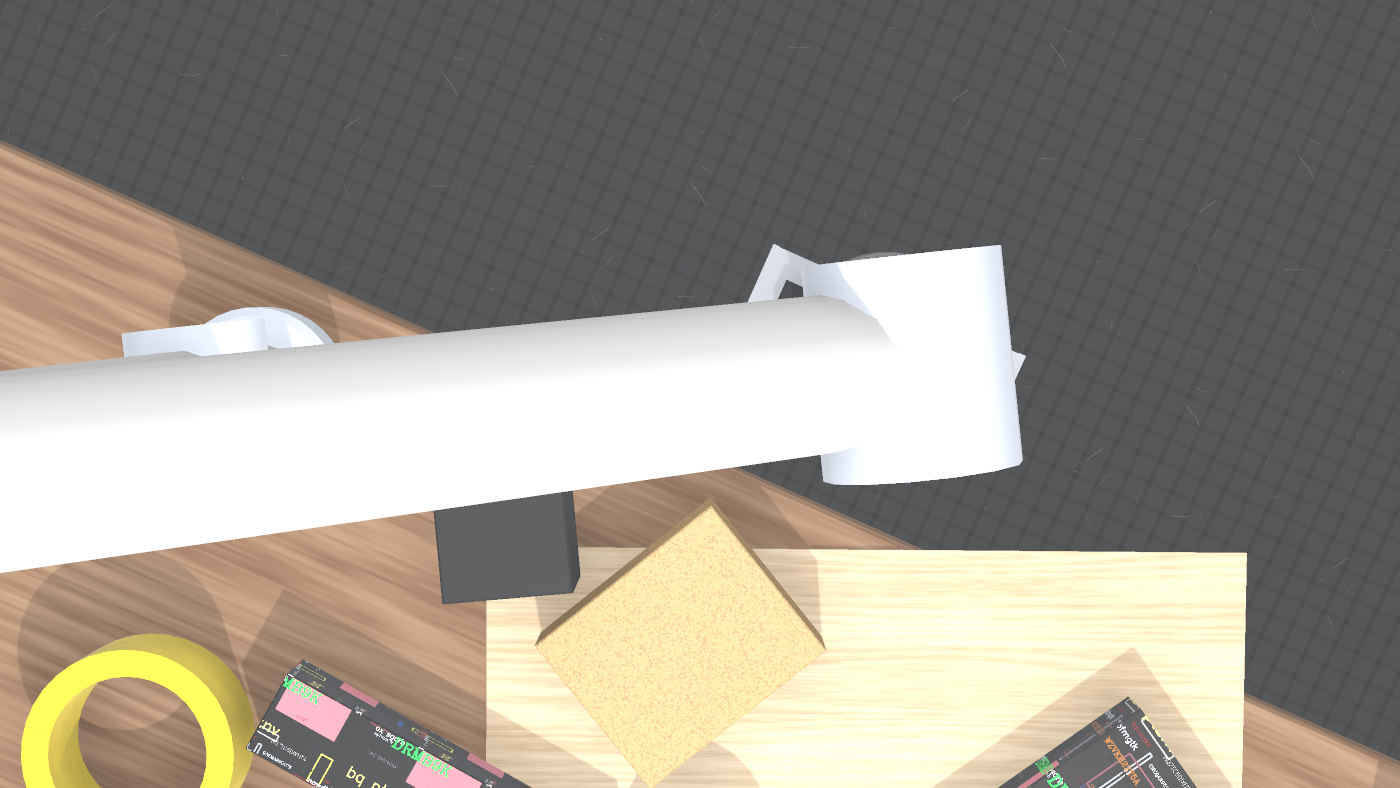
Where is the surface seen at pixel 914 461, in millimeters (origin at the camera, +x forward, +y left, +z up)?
(612, -63, -20)

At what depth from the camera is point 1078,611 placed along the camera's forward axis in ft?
3.423

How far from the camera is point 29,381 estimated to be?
501 millimetres

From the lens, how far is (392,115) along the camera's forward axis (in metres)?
1.890

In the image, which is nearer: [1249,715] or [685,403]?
[685,403]

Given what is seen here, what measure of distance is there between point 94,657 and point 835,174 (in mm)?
1035

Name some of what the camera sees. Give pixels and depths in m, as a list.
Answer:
- box (680, 643): 1.002 m

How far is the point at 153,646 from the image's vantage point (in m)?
1.014

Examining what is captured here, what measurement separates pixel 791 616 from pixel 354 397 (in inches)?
19.72

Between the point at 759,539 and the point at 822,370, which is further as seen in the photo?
the point at 759,539

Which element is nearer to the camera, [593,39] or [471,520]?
[471,520]

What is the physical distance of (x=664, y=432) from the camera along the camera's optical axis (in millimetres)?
573

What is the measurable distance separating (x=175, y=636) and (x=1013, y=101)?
42.27 inches

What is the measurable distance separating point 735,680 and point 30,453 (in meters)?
0.557

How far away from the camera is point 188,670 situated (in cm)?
99.9

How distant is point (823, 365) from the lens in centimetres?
59.7

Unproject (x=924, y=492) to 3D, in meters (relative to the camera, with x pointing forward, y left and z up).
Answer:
(1.905, -0.204, -0.090)

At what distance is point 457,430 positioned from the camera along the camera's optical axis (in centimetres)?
54.1
